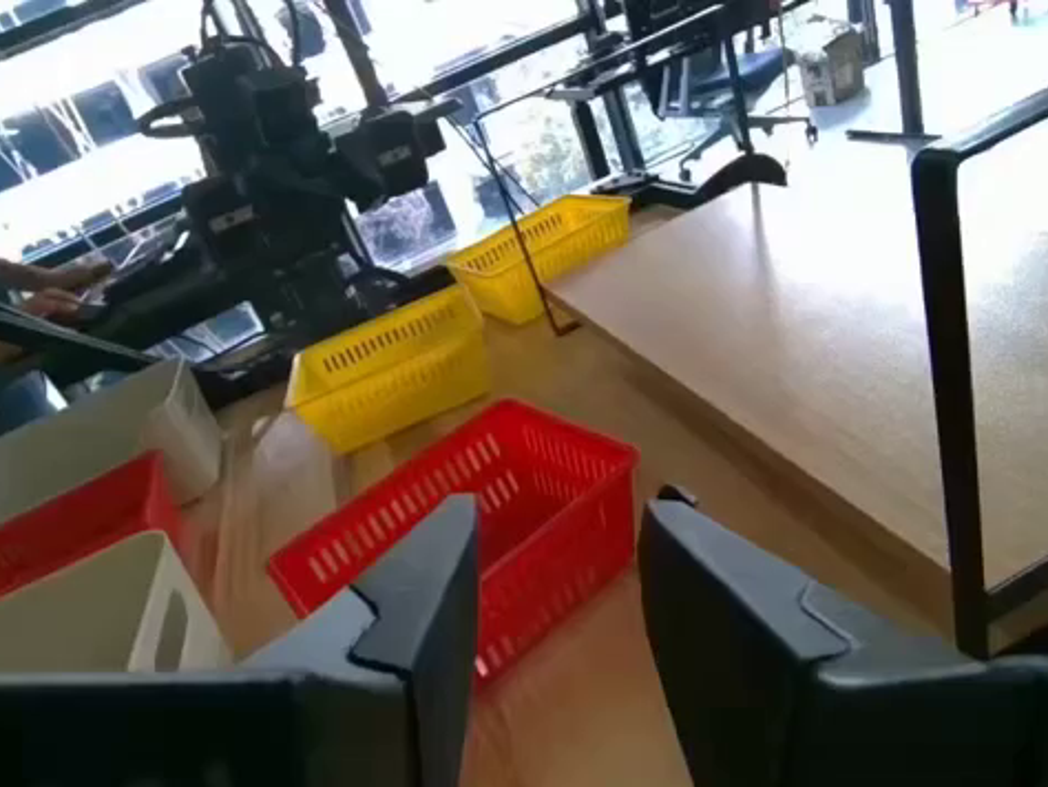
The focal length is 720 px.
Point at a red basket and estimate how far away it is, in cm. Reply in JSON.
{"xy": [549, 474], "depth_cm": 36.8}
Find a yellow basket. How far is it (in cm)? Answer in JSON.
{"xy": [401, 368], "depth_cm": 51.9}
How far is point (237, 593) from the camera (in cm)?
43.6
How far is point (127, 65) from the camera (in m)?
3.064
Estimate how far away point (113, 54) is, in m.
3.035
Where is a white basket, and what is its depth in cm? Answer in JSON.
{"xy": [107, 432], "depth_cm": 61.7}
